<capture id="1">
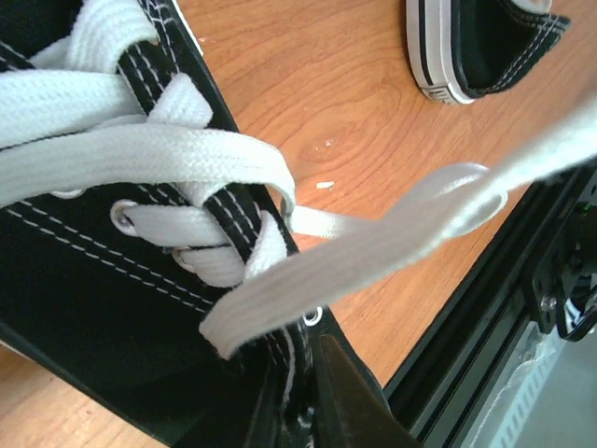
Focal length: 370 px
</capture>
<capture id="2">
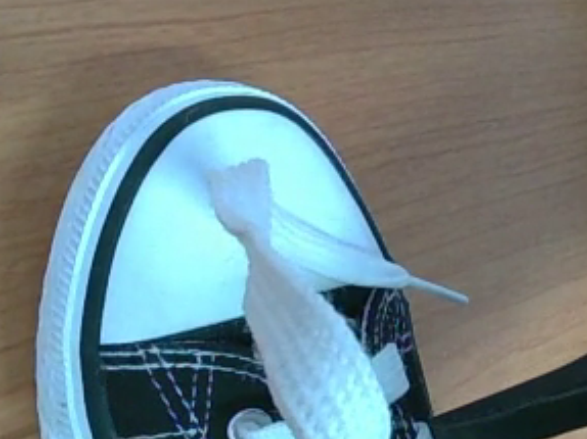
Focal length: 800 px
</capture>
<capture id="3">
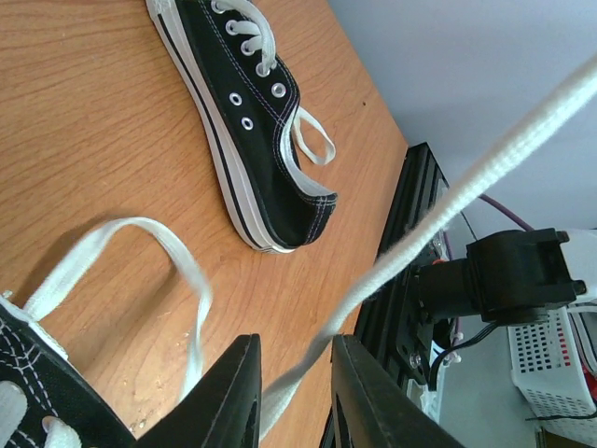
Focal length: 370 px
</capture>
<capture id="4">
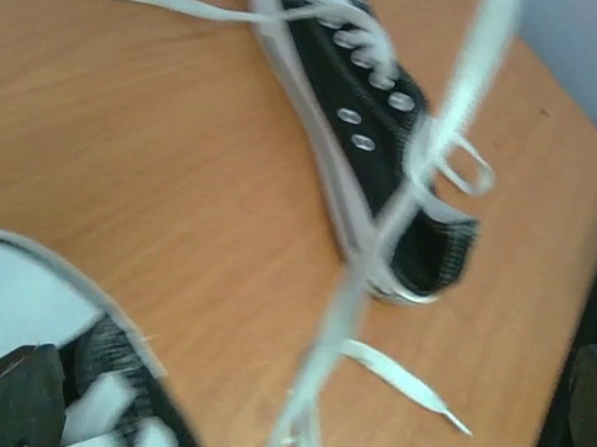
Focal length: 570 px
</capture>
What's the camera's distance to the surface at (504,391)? 33.9 cm
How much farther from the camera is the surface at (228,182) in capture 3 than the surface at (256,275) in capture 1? 16.6 cm
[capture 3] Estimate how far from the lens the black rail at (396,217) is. 46.5 cm
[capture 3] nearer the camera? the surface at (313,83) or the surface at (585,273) the surface at (585,273)
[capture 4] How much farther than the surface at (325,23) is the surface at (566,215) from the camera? 13.1 cm
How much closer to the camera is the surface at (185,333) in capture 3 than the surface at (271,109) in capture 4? 13.1 cm
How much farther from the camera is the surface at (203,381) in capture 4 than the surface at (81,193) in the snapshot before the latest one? 6.5 cm
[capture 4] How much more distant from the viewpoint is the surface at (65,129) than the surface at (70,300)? 6.6 cm
